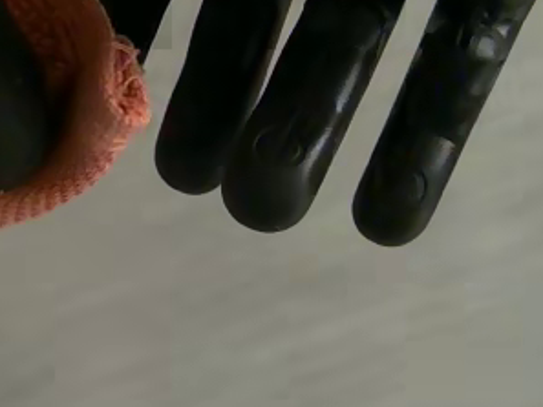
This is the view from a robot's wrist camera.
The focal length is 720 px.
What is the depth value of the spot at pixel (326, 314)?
67.1 cm
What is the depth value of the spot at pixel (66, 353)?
59.3 cm
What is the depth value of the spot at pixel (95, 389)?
60.8 cm
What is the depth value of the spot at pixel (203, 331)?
63.1 cm
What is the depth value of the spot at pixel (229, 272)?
62.9 cm
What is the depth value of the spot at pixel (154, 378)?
62.4 cm
